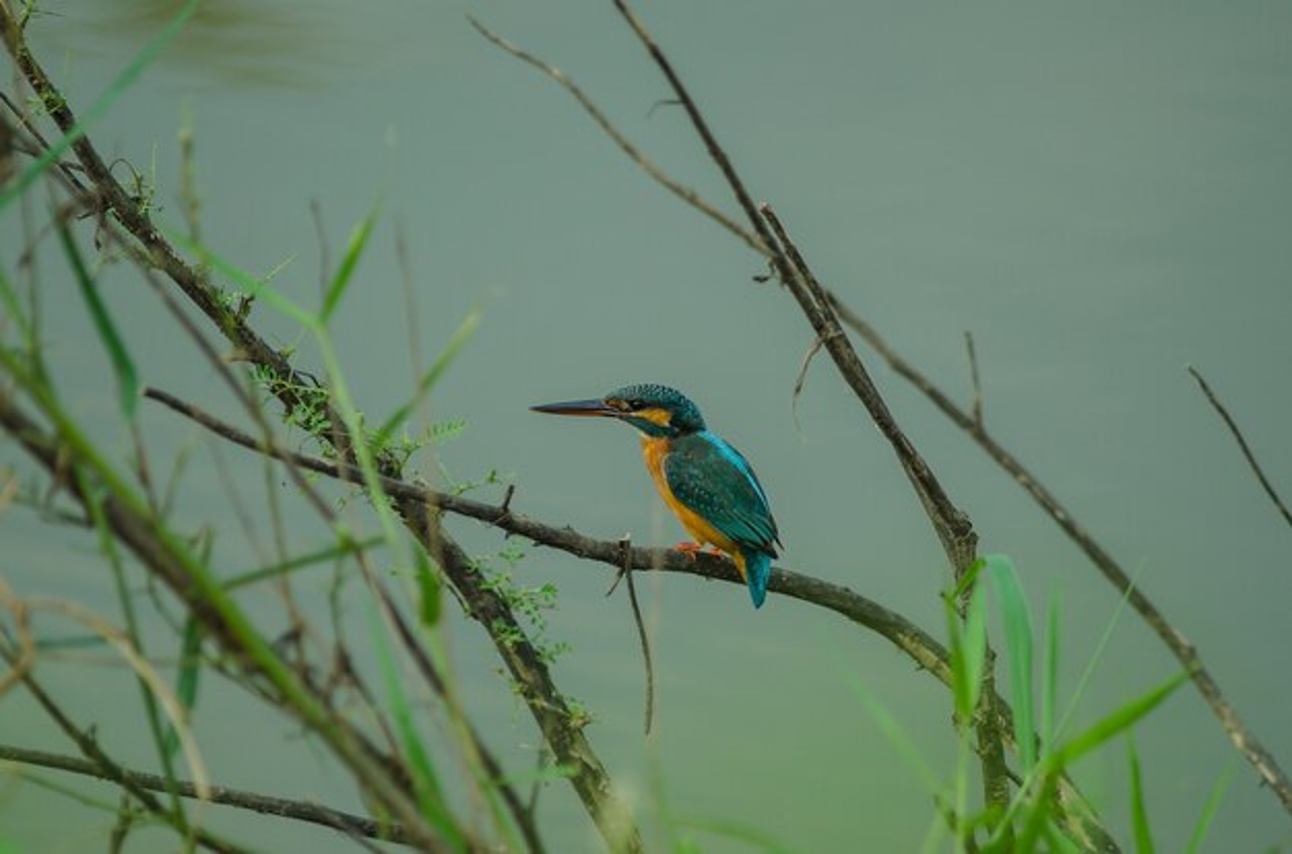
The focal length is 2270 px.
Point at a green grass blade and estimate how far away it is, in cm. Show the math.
Location: (1016, 650)
Endpoints: (1004, 555), (1030, 768)
Apparent size = √((1030 - 1004)² + (768 - 555)²) = 215 px
Actual size ≈ 9.7 cm
Distance = focal length · actual size / apparent size = 2270 · 9.7 / 215 = 102.4 cm
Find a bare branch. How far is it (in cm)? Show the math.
Location: (622, 139)
Endpoints: (467, 15), (764, 254)
Apparent size = √((764 - 467)² + (254 - 15)²) = 381 px
Actual size ≈ 15.9 cm
Distance = focal length · actual size / apparent size = 2270 · 15.9 / 381 = 94.7 cm
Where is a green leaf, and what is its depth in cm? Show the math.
Location: (413, 743)
Endpoints: (370, 603), (453, 848)
Apparent size = √((453 - 370)² + (848 - 603)²) = 259 px
Actual size ≈ 9.3 cm
Distance = focal length · actual size / apparent size = 2270 · 9.3 / 259 = 81.5 cm
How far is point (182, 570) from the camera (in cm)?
80.3
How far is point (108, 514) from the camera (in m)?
0.808
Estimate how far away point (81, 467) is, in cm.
80.1
